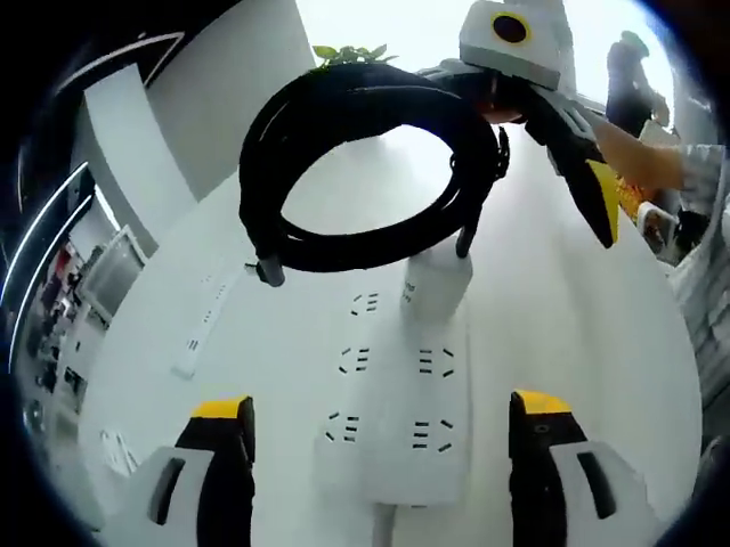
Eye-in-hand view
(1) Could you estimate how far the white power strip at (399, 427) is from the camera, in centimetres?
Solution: 11.6 centimetres from the camera.
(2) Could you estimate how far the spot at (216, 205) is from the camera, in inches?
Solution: Approximately 22.5 inches.
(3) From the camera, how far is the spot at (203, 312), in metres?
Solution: It's 0.268 metres away.
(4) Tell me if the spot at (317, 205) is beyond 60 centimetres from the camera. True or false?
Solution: False
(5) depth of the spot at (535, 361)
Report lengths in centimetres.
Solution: That's 14.7 centimetres.
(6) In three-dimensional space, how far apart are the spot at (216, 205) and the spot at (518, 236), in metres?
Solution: It's about 0.742 metres.
